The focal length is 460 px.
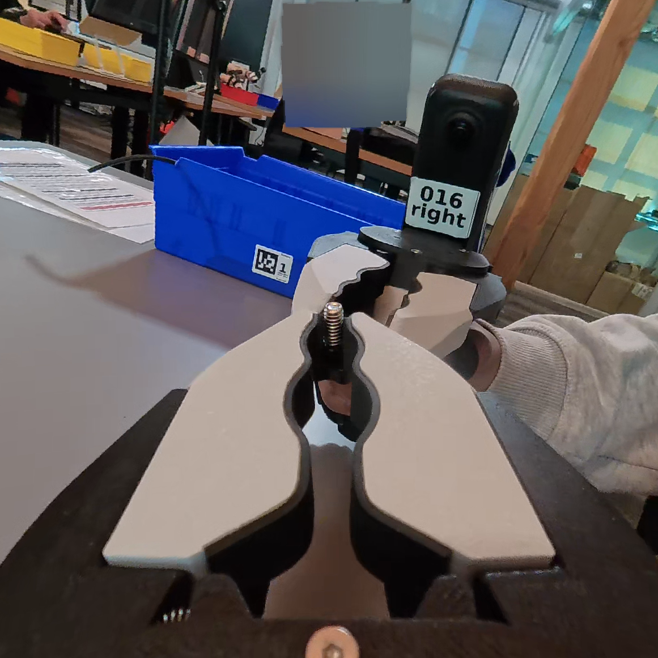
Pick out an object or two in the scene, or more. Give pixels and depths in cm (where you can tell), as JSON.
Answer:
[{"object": "paper sheet", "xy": [43, 178], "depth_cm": 59.7}, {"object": "silver threaded bolt", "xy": [332, 327]}, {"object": "blue bin", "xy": [232, 214], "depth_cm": 45.4}]

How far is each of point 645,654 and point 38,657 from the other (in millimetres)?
71

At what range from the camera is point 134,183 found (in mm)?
709

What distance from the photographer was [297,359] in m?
0.104

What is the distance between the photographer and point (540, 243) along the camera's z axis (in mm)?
4134

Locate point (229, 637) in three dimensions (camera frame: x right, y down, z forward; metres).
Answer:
(-0.011, 0.035, 0.050)

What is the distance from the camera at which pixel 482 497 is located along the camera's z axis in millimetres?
70

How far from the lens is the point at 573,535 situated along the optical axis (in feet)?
0.211

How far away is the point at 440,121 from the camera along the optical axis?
23.4cm

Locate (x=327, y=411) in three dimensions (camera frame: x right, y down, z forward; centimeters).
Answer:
(0.0, 4.9, 26.2)

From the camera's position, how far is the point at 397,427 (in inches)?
3.33

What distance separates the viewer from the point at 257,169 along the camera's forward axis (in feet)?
2.081
